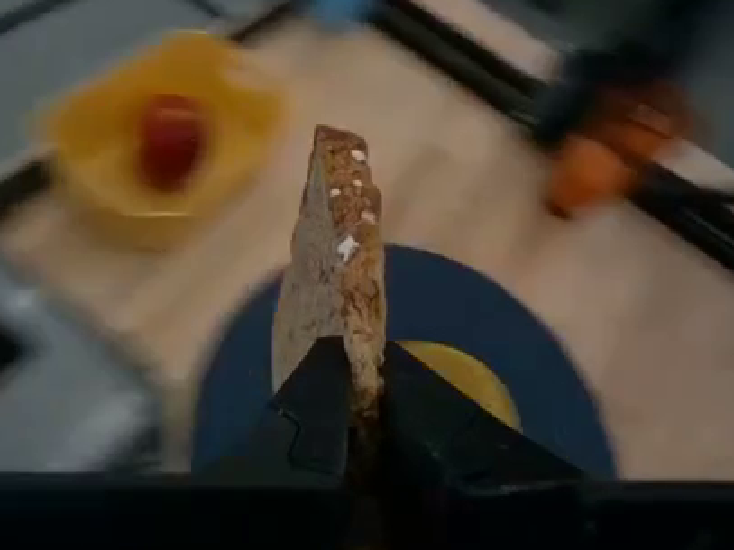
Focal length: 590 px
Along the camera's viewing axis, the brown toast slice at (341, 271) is 0.10 m out.
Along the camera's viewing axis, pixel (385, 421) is 0.09 m out.
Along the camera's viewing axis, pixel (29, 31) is 1.67 m out.
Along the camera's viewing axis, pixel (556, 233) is 0.68 m out.
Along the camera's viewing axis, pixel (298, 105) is 0.65 m out.
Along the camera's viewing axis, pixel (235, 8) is 1.99 m out.
